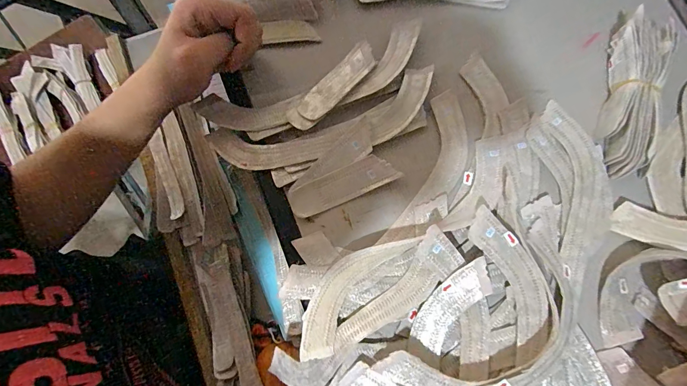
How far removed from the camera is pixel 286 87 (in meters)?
0.328

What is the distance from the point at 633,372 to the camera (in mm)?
249

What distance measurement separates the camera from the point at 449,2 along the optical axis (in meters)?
0.349

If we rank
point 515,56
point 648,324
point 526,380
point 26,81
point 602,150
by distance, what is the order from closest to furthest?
point 526,380 → point 648,324 → point 602,150 → point 515,56 → point 26,81

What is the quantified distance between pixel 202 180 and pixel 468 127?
0.302 m

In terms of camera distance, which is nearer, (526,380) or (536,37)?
(526,380)

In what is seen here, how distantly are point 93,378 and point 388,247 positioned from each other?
24.2 cm

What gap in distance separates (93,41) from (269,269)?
0.633m

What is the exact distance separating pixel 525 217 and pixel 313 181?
179mm

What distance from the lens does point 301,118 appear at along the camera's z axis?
30.2 cm

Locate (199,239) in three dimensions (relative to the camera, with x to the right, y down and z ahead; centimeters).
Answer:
(-17.0, 5.5, 40.3)

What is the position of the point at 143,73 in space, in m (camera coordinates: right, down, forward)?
(-0.168, -0.101, 0.288)

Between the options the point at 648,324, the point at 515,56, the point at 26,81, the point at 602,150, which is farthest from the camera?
the point at 26,81

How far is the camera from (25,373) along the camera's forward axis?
0.206 meters

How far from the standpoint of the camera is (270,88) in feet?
1.077

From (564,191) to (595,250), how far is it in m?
0.053

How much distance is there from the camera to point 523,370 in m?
0.230

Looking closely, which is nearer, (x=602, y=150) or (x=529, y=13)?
(x=602, y=150)

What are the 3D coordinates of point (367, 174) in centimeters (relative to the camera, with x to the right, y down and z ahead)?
(2.1, -1.6, 29.6)

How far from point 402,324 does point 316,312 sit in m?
0.067

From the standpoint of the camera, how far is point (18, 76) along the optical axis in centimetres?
65.0

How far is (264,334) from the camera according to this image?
37.3cm
